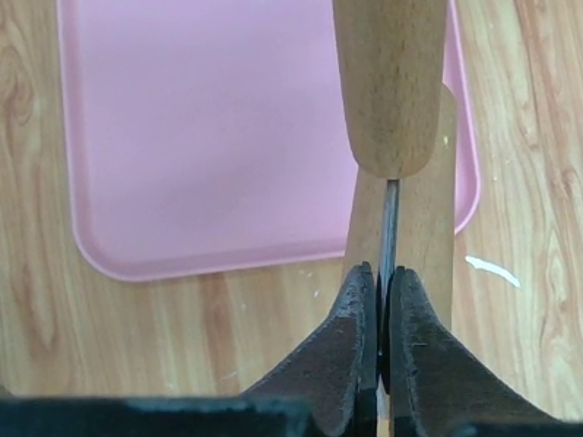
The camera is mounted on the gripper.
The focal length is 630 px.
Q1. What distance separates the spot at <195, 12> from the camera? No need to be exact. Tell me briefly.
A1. About 15 inches.

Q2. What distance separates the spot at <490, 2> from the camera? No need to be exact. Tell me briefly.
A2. About 14 inches.

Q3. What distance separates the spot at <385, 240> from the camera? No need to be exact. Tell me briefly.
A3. About 6 inches.

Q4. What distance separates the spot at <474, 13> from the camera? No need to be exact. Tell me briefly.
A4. About 14 inches.

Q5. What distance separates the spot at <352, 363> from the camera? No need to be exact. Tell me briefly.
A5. About 4 inches.

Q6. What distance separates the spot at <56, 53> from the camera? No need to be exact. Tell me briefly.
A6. About 15 inches.

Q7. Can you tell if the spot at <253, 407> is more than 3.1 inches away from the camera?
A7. No

